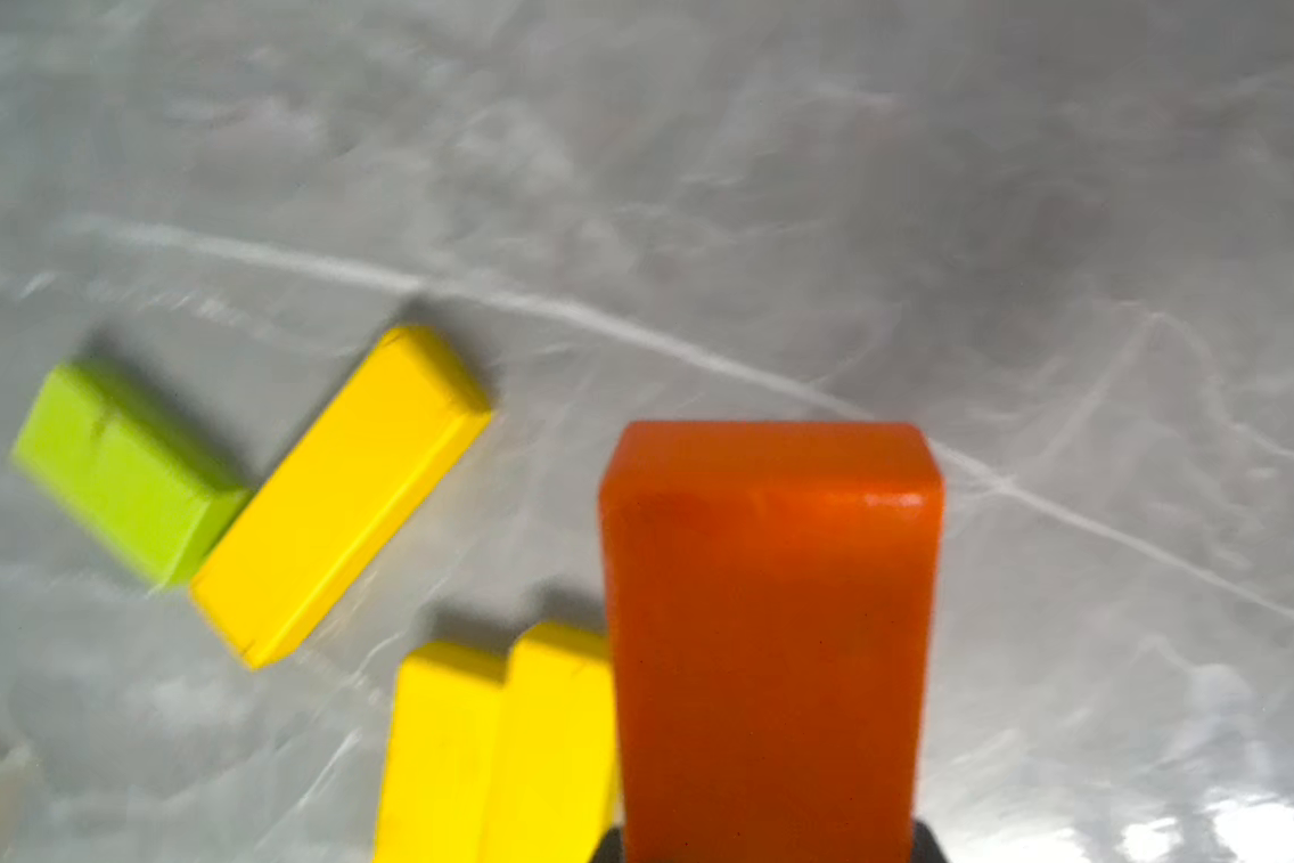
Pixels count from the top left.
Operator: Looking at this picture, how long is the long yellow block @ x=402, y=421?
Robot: 3.8in or so.
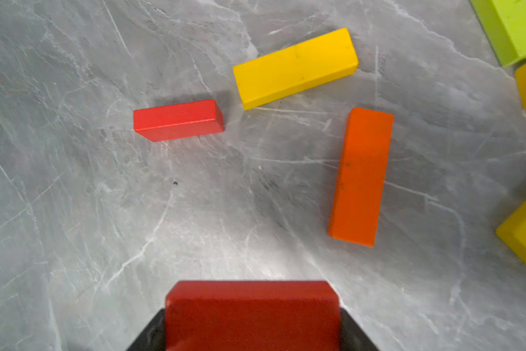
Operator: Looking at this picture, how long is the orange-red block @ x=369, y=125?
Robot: 3.5in or so.
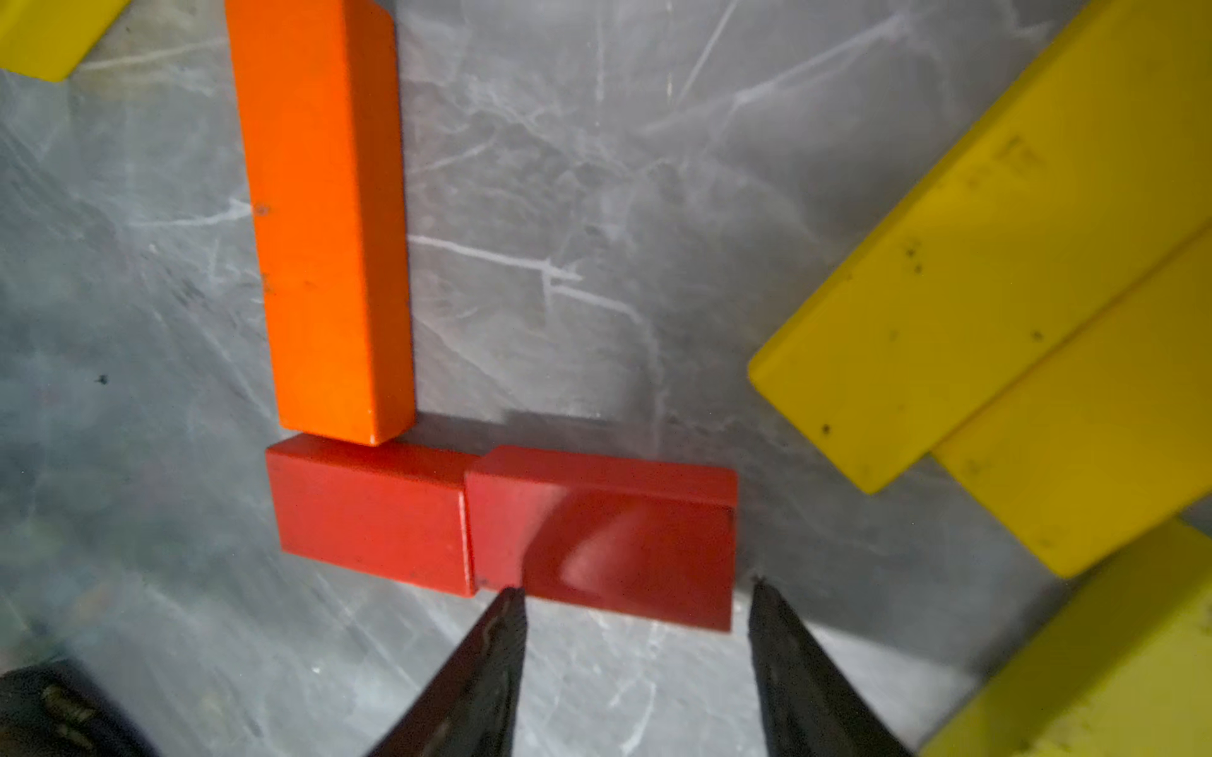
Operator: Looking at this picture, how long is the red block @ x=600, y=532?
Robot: 2.3in or so.
